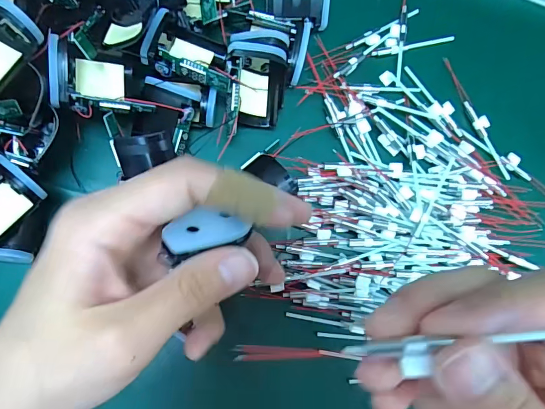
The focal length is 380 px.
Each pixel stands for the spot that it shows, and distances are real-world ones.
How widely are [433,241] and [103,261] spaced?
205 millimetres

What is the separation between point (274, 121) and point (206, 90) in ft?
0.150

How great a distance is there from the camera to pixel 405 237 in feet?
0.802

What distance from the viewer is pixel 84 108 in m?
0.205

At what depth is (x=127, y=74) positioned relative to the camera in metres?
0.224

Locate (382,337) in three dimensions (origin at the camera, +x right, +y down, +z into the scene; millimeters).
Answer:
(31, 38, 109)

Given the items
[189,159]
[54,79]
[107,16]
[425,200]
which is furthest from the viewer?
[425,200]

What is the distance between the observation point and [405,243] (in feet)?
0.798

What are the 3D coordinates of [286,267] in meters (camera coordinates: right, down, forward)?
(0.008, 0.040, 0.240)

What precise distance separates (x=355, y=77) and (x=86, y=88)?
172mm

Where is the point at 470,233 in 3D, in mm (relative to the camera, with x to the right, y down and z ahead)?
(122, 19, 246)

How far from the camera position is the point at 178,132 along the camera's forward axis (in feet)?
0.746

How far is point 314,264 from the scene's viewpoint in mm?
243

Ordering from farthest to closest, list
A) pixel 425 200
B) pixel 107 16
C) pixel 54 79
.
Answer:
1. pixel 425 200
2. pixel 107 16
3. pixel 54 79

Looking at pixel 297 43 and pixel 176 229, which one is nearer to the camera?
pixel 176 229

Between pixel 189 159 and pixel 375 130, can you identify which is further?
pixel 375 130

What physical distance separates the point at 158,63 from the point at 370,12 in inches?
6.07

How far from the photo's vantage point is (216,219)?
5.81 inches

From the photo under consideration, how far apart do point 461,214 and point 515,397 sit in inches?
6.67

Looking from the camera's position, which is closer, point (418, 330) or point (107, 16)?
point (418, 330)

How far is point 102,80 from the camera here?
216mm

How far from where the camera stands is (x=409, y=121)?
0.886 feet

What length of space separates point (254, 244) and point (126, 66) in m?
0.133
